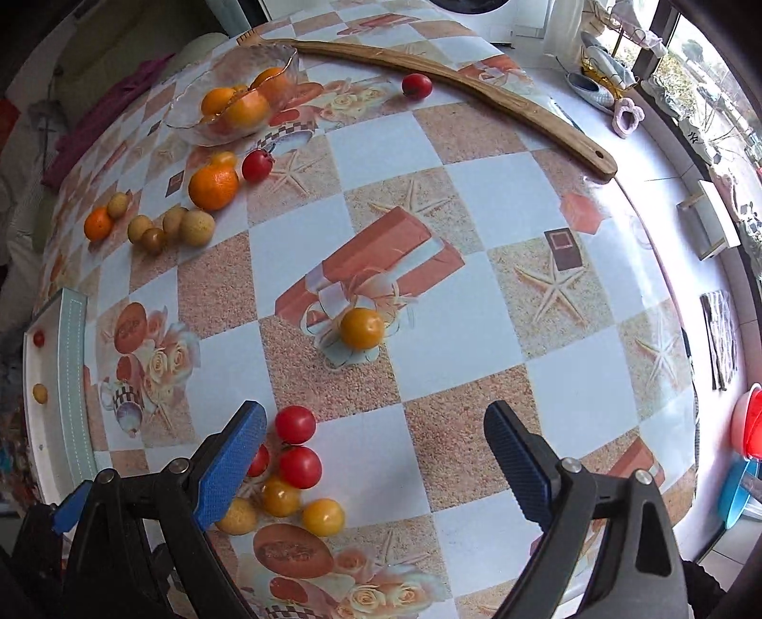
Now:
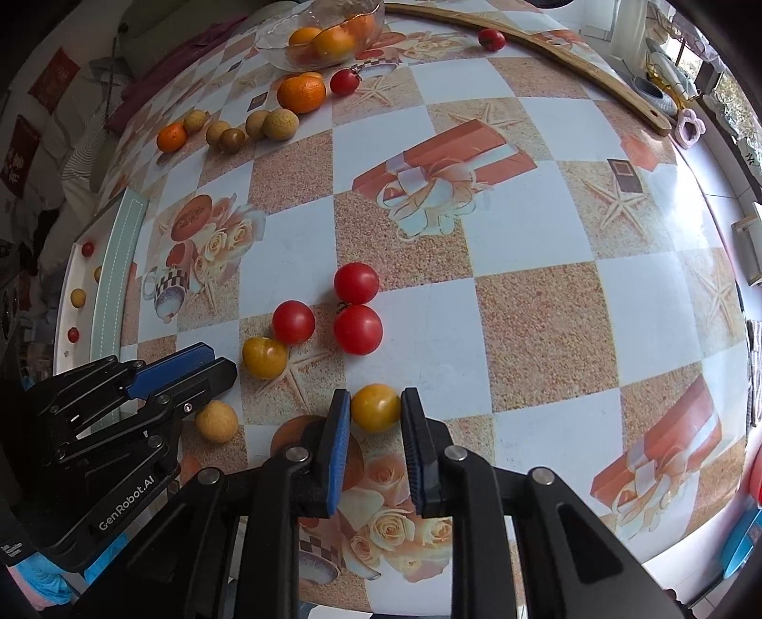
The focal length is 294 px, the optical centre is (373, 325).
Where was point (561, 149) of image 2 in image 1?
[492, 232]
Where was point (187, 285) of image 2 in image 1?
[142, 403]
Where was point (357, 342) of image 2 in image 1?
[301, 480]
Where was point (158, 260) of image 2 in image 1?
[109, 370]
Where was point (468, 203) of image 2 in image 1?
[392, 322]
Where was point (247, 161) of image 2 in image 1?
[171, 267]
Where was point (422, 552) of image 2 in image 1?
[395, 611]
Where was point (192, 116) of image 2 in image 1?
[114, 200]
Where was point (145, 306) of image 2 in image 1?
[108, 416]
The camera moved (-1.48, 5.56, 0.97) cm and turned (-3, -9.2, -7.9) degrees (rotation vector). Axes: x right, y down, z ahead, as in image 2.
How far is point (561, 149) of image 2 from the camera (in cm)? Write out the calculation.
Same point in image 1: (492, 232)
Lens distortion: too large to triangulate
Depth ≈ 12.3 cm
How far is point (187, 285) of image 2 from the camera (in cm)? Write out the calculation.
Same point in image 1: (142, 403)
Lens distortion: too large to triangulate
Depth ≈ 18.0 cm
